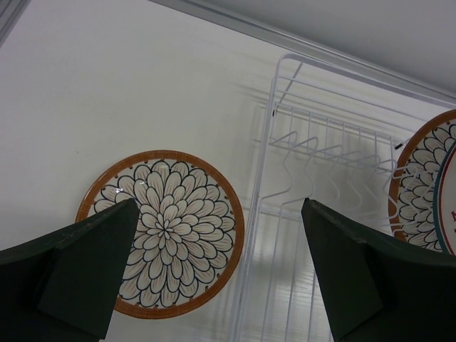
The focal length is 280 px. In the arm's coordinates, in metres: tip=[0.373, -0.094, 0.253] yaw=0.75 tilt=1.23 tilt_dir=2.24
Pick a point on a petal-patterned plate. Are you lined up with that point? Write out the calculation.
Petal-patterned plate: pixel (186, 252)
Spot straight below the gripper: (183, 246)
Error right in the picture ~ 0.004 m
Error up in the picture ~ -0.008 m
Picture right, in the arm's axes = (cos(yaw), sin(yaw)) = (cos(0.75), sin(0.75)) = (0.732, 0.682)
Picture up, in the arm's axes = (-sin(yaw), cos(yaw)) = (-0.682, 0.732)
Move = error right * picture right + error up * picture up = 0.004 * (0.732, 0.682) + (-0.008) * (-0.682, 0.732) = (0.008, -0.003) m
Goal = tip + move = (0.373, -0.094) + (0.008, -0.003) = (0.381, -0.097) m
Length of the move = sqrt(0.008**2 + (-0.003)**2) = 0.009 m
Lined up (within 0.02 m)? 0.009 < 0.02, so yes
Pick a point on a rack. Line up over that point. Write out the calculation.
Rack: pixel (333, 139)
Spot straight below the gripper: (183, 246)
Error right in the picture ~ 0.242 m
Error up in the picture ~ 0.181 m
Picture right, in the arm's axes = (cos(yaw), sin(yaw)) = (cos(0.75), sin(0.75)) = (0.732, 0.682)
Picture up, in the arm's axes = (-sin(yaw), cos(yaw)) = (-0.682, 0.732)
Move = error right * picture right + error up * picture up = 0.242 * (0.732, 0.682) + 0.181 * (-0.682, 0.732) = (0.054, 0.298) m
Goal = tip + move = (0.373, -0.094) + (0.054, 0.298) = (0.427, 0.204) m
Length of the move = sqrt(0.054**2 + 0.298**2) = 0.303 m
Lined up before moving (within 0.02 m)? 0.303 >= 0.02, so no
